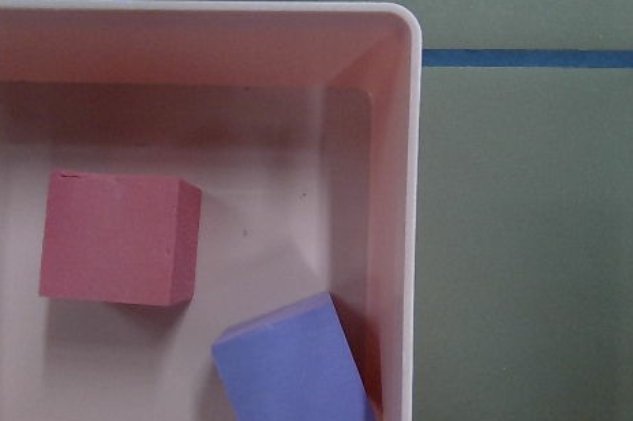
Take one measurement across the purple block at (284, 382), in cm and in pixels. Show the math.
True span ≈ 6.1 cm
Opposite edges: (231, 403), (353, 357)
Span in the image = √((353 - 231)² + (403 - 357)²) = 130 px
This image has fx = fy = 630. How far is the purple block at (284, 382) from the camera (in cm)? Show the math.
Depth = focal length × true span / span in the image = 630 × 6.1 / 130 = 29.6 cm
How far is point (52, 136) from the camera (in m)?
0.365
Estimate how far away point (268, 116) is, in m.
0.361
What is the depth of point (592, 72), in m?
0.360
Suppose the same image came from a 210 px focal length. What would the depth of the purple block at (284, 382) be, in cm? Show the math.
Depth = focal length × true span / span in the image = 210 × 6.1 / 130 = 9.9 cm
